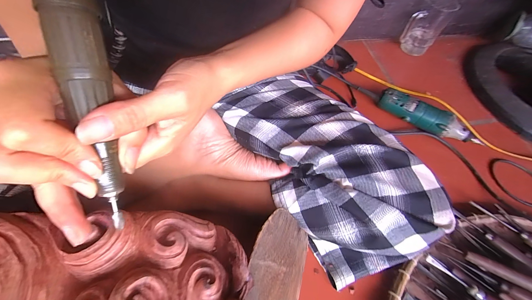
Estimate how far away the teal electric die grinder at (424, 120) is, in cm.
48.5
